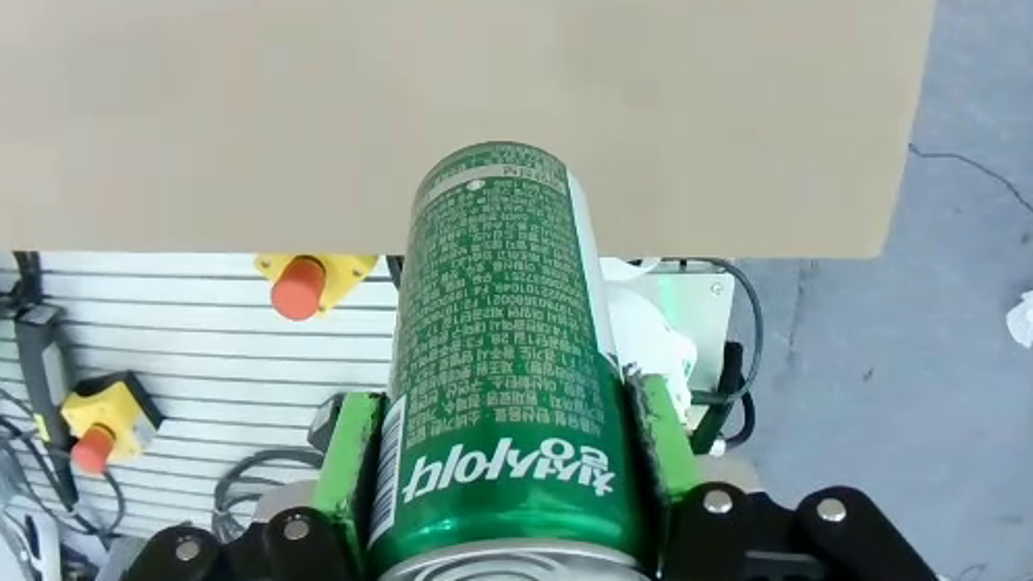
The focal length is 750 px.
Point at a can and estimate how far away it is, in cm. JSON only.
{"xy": [509, 536], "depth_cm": 10.6}
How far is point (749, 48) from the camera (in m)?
0.406
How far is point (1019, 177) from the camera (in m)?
1.408
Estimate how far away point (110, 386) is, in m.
0.674
